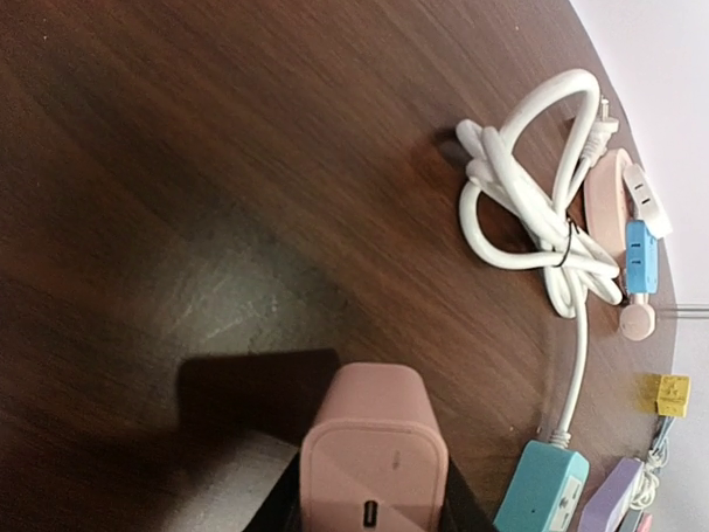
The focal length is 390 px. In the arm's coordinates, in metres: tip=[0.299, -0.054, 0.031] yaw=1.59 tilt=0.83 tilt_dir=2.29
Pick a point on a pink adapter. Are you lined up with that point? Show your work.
Pink adapter: pixel (374, 454)
Spot straight below the gripper: (312, 438)
Error right in the picture ~ -0.018 m (measured parallel to the ground, though from here the point appears right of the landing spot)
Error up in the picture ~ 0.017 m (measured parallel to the ground, though from here the point appears below the landing spot)
Picture right, in the arm's axes = (cos(yaw), sin(yaw)) = (cos(1.59), sin(1.59)) = (-0.019, 1.000)
Picture up, in the arm's axes = (-sin(yaw), cos(yaw)) = (-1.000, -0.019)
Move = error right * picture right + error up * picture up = -0.018 * (-0.019, 1.000) + 0.017 * (-1.000, -0.019) = (-0.017, -0.018) m
New position = tip + move = (0.299, -0.054) + (-0.017, -0.018) = (0.282, -0.072) m
Length of the move = sqrt((-0.017)**2 + (-0.018)**2) = 0.025 m
Lined up (within 0.02 m)? 0.025 >= 0.02, so no
